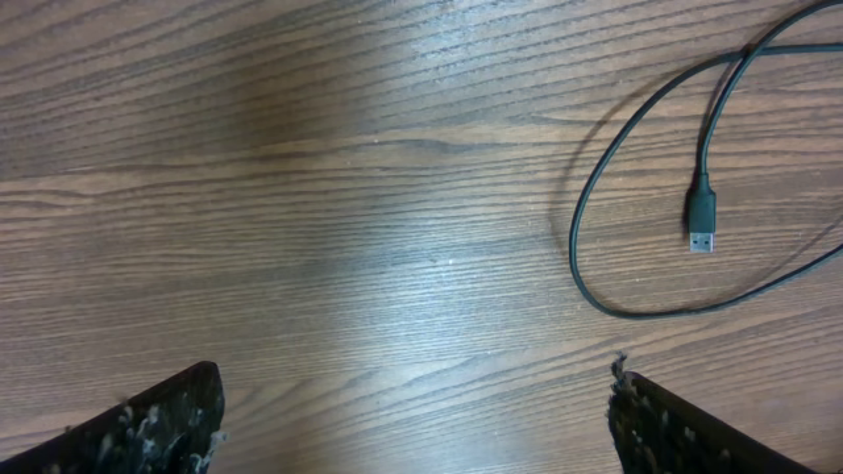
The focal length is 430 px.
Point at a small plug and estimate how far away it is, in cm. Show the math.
Pixel: (701, 196)
Opposite edges: (701, 174), (701, 252)
Apparent span = 252 − 174 = 78 px
Actual span ≈ 5.0 cm
Depth = focal length × actual span / apparent span = 430 × 5.0 / 78 = 27.6 cm
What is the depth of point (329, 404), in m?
0.312
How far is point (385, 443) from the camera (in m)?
0.335
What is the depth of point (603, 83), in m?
0.230
